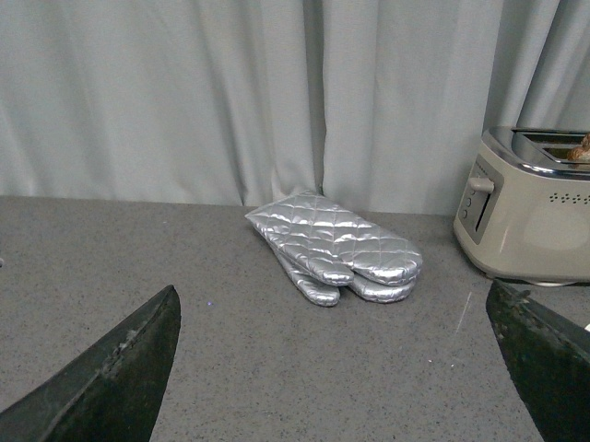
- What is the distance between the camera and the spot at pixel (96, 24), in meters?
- about 0.547 m
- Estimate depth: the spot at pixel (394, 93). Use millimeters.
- about 583 mm
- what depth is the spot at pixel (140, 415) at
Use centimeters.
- about 7.8 cm
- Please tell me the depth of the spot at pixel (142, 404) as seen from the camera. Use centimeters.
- about 7.9 cm
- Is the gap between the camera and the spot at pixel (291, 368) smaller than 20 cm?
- no
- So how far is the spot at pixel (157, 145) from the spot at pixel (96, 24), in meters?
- about 0.197 m
